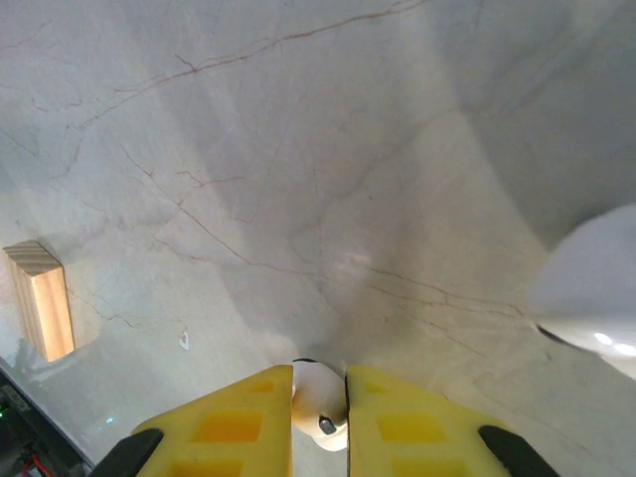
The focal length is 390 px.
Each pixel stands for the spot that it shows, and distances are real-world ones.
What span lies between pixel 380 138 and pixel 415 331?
4.0cm

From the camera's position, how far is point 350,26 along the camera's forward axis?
2.75 inches

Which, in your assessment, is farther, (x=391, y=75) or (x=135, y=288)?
(x=135, y=288)

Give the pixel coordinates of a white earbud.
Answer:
[316, 407]

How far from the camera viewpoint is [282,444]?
0.200 feet

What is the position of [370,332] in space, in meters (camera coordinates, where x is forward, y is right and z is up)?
(0.090, 0.013, -0.021)

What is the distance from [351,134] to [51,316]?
19.3cm

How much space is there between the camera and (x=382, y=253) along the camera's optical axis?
0.081 meters

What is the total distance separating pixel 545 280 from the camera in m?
0.063

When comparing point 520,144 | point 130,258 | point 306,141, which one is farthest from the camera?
point 130,258

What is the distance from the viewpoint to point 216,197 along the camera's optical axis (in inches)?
4.18

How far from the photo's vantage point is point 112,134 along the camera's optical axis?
0.414ft

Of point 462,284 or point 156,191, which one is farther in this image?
point 156,191

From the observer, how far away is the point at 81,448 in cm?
28.3

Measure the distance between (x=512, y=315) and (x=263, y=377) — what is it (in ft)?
0.167

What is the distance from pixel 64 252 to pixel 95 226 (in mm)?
44

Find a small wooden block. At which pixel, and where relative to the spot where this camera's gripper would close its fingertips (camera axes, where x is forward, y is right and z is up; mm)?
(40, 298), offset (93, -133, 7)

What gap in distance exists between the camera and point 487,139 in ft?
0.206

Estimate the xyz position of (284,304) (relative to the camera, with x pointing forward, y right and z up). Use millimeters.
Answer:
(104, -8, -17)
